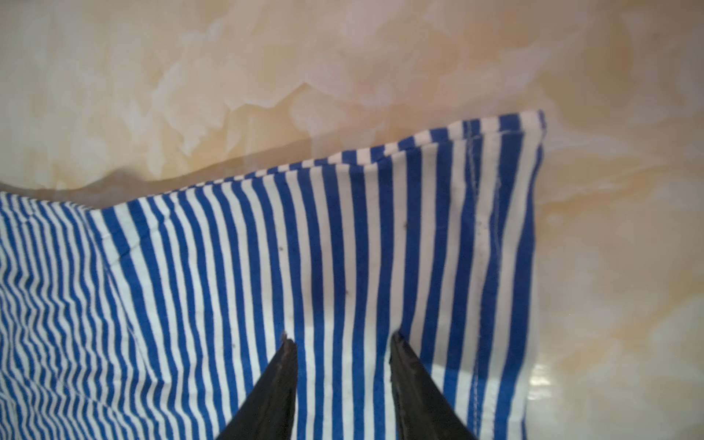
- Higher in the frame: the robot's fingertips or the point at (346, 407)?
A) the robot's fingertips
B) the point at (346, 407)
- A) the robot's fingertips
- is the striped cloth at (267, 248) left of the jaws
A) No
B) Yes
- B) Yes
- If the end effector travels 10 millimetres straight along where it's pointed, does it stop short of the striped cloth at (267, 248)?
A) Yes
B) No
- A) Yes
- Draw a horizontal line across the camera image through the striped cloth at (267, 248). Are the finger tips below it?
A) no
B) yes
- B) yes
